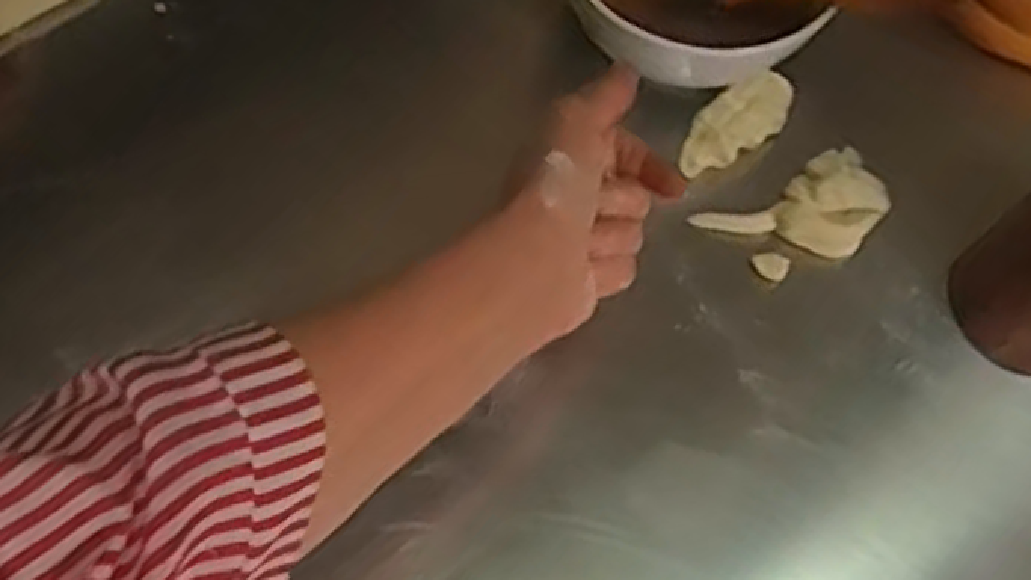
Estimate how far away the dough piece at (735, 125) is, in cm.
58.0
